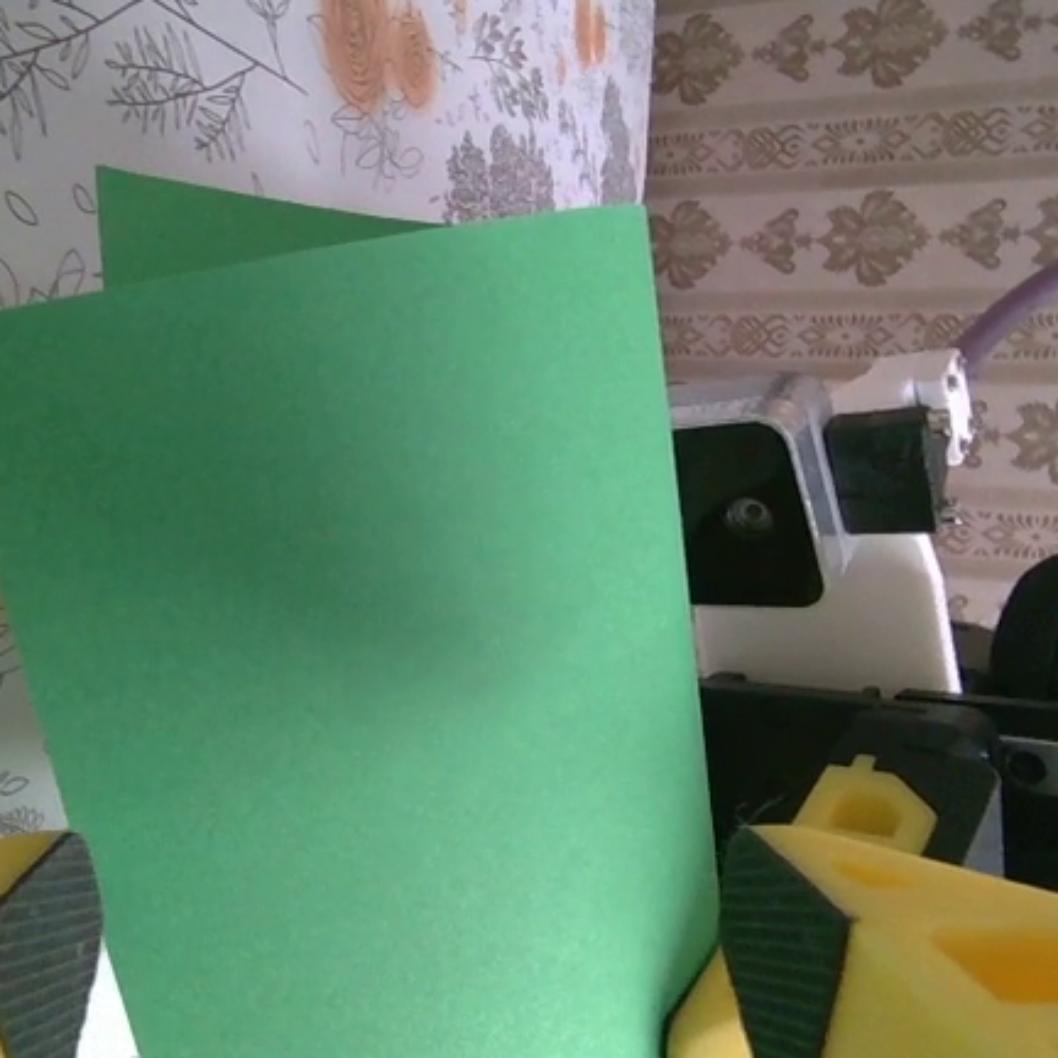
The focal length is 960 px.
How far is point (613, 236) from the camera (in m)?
0.10
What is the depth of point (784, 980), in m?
0.08
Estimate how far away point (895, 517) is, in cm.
17.6
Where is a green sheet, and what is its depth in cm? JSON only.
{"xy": [329, 508], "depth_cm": 9.7}
